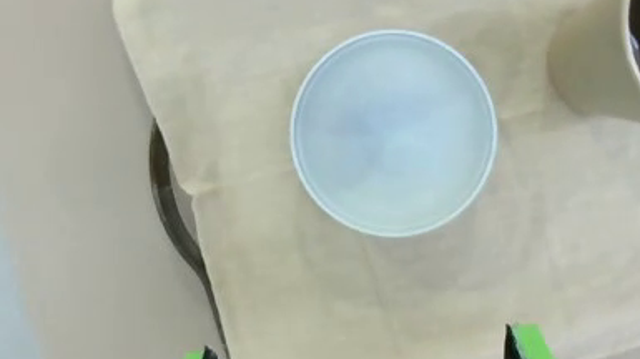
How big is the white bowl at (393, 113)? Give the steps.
True size: about 12.1 cm
Opposite edges: (393, 30), (393, 236)
Size in the image = 236 - 30 = 206 px
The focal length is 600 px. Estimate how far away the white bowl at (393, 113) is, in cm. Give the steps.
Distance = focal length * true size / size in the image = 600 * 12.1 / 206 = 35.2 cm
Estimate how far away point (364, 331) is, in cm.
37.5
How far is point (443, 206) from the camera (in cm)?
34.9
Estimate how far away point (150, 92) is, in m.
0.37
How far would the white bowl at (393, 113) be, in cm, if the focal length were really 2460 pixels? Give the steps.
Distance = focal length * true size / size in the image = 2460 * 12.1 / 206 = 144.5 cm
